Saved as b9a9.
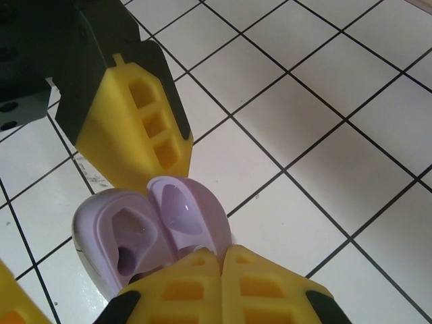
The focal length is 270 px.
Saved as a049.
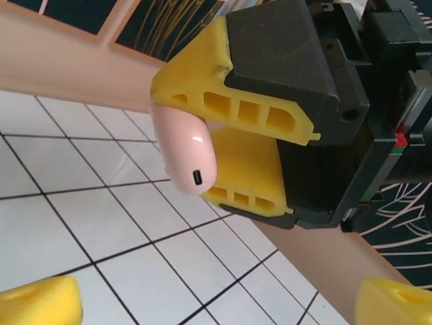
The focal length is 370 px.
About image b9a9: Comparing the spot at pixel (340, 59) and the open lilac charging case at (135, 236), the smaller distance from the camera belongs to the open lilac charging case at (135, 236).
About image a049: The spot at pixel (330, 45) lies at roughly 5 inches from the camera.
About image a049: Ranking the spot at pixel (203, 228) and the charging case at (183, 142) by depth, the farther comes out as the spot at pixel (203, 228).
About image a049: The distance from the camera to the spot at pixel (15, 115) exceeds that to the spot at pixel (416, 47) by 14 inches.
